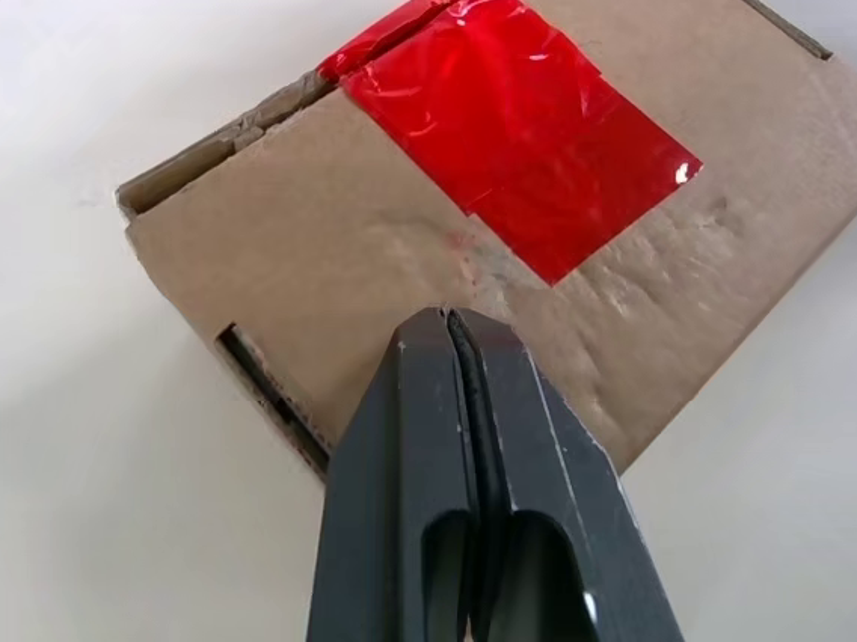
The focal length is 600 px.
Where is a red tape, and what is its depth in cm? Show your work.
Pixel: (488, 95)
Edges: (396, 14), (625, 226)
Span in the image = sqrt((625 - 396)^2 + (226 - 14)^2) = 312 px
Real span: about 6.5 cm
Distance from the camera = focal length * real span / span in the image = 600 * 6.5 / 312 = 12.5 cm
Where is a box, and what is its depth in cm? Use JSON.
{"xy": [296, 235], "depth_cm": 10.7}
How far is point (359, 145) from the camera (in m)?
0.11
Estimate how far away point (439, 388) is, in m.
0.07
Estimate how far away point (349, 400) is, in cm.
9.7
